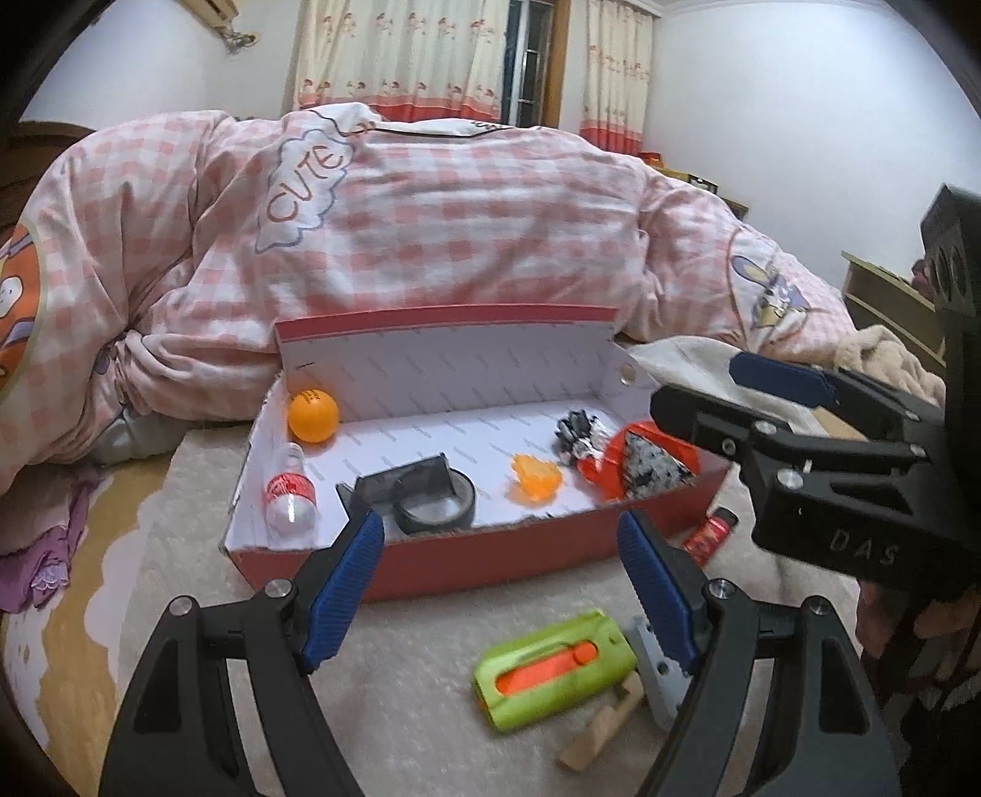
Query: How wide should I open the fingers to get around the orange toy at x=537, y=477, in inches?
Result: 1.2 inches.
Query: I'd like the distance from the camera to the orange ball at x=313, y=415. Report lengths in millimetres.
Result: 245 millimetres.
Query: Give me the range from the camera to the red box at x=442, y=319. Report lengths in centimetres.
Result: 26.7 centimetres.
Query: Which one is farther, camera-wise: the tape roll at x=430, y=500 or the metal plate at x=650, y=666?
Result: The tape roll.
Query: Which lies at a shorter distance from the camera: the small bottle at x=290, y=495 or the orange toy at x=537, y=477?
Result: The small bottle.
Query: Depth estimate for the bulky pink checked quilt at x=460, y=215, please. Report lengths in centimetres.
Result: 26.7 centimetres.
